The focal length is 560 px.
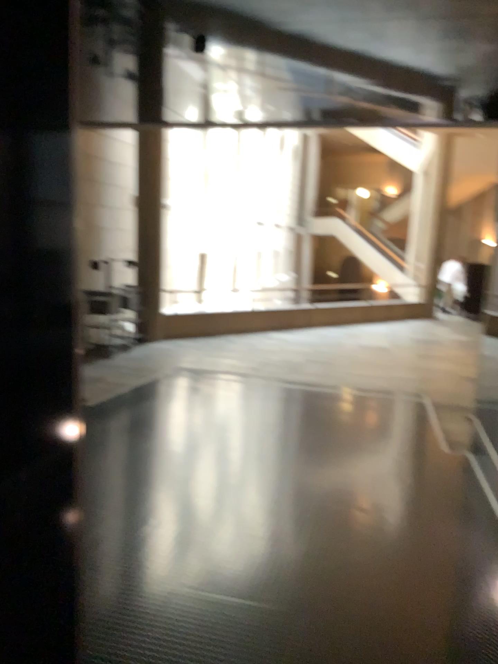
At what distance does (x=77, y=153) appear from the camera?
3.62 ft

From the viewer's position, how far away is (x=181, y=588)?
2623 mm

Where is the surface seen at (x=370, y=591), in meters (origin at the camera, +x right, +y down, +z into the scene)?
(0.58, 1.26, 2.71)

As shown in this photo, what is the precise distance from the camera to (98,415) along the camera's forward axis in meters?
1.23

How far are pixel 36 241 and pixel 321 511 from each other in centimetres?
303

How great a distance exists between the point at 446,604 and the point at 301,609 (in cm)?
71

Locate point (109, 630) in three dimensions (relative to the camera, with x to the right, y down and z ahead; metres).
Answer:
(-0.57, 1.22, 2.28)

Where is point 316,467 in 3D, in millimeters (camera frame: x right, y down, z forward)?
(514, 1060, 4352)

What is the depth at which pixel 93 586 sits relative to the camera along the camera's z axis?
254 centimetres

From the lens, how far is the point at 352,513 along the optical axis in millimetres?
3588

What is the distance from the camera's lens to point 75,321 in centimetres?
112

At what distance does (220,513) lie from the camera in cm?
350

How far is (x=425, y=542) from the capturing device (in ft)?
10.7

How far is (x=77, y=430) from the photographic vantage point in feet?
3.83

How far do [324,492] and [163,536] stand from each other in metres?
1.28
